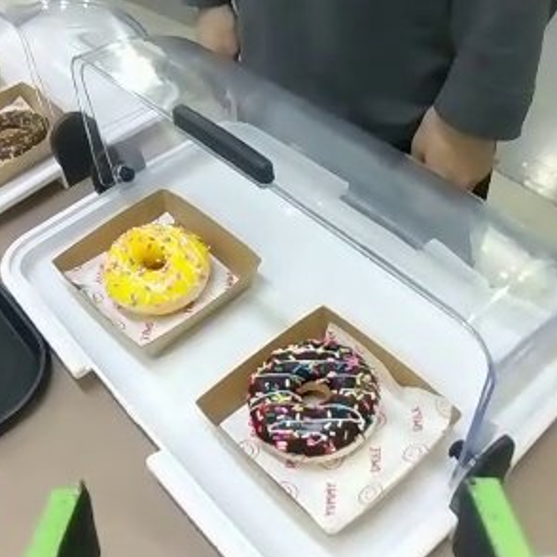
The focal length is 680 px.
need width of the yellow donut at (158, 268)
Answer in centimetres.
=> 9.1 cm
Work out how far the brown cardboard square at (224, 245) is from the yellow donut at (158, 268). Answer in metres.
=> 0.062 m
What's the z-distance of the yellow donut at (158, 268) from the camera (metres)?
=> 0.600 m
